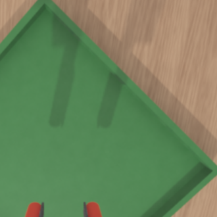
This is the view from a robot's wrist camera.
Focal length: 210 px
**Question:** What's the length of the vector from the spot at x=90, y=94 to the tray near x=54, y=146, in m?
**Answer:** 0.055 metres

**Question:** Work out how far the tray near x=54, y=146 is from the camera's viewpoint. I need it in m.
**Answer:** 0.179 metres

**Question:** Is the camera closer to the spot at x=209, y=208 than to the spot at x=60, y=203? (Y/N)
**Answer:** N

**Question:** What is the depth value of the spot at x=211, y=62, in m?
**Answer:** 0.202 metres

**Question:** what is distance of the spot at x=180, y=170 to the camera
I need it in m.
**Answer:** 0.202 metres

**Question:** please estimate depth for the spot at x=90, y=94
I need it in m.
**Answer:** 0.181 metres

